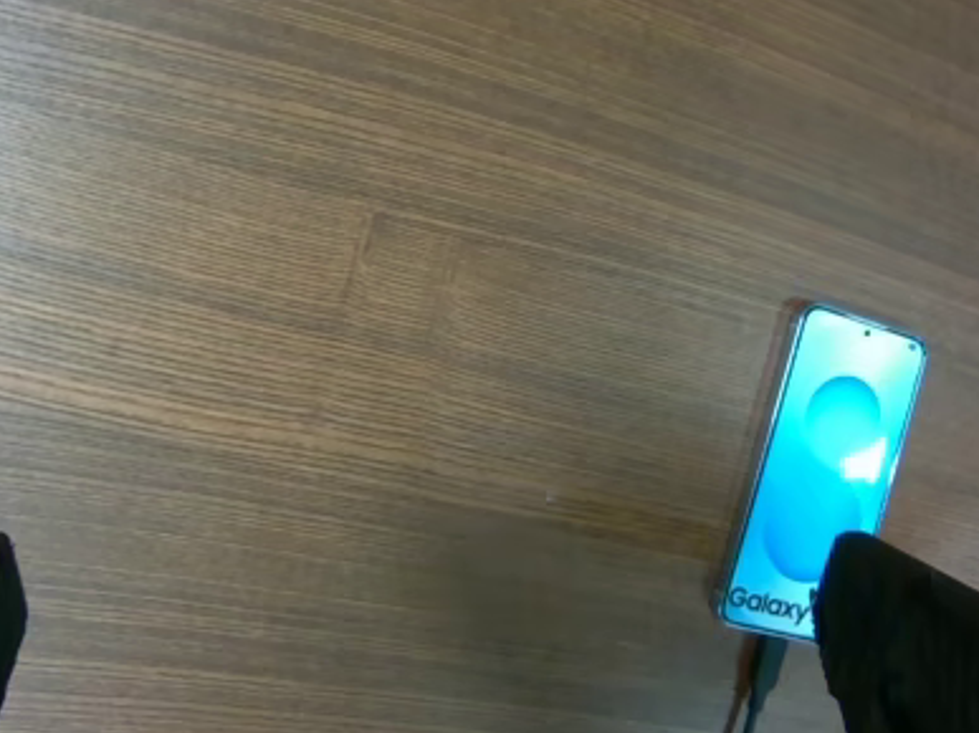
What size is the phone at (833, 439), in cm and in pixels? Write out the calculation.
Real size ≈ 14.6 cm
Edges: (779, 633), (867, 319)
Apparent size = sqrt((867 - 779)^2 + (633 - 319)^2) = 326 px
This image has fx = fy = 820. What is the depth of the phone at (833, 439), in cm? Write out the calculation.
Depth = focal length * real size / apparent size = 820 * 14.6 / 326 = 36.7 cm
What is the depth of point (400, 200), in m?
0.32
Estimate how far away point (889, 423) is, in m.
0.37
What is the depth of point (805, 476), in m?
0.36
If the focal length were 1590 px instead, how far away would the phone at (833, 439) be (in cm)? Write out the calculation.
Depth = focal length * real size / apparent size = 1590 * 14.6 / 326 = 71.2 cm
